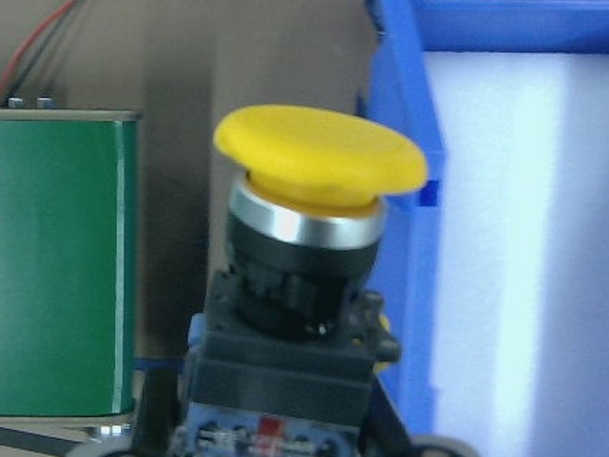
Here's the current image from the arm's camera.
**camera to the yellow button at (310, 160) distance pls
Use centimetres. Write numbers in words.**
thirteen centimetres

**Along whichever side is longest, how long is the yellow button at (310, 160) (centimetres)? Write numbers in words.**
four centimetres

